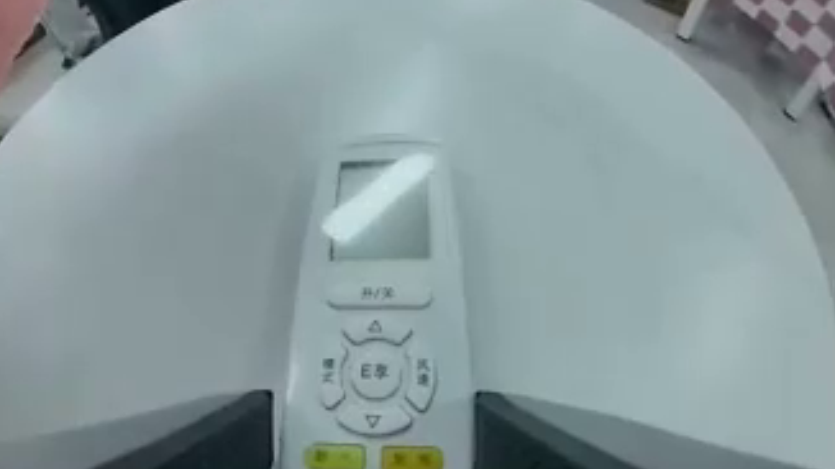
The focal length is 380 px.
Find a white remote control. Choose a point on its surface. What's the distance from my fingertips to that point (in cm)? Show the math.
Where the fingertips would meet: at (354, 386), depth ~ 10.7 cm
White remote control: at (377, 401), depth ~ 9.0 cm
Ahead = object depth - fingertip depth = 9.0 - 10.7 = -1.7 cm
Right of the fingertips ~ 0.7 cm
Down from the fingertips ~ -0.4 cm
Total distance = sqrt(ahead**2 + right**2 + down**2) = sqrt((-1.7)**2 + 0.7**2 + (-0.4)**2) = 1.9 cm
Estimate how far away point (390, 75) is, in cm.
20.1
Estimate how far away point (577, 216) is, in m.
0.147
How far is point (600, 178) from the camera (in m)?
0.155
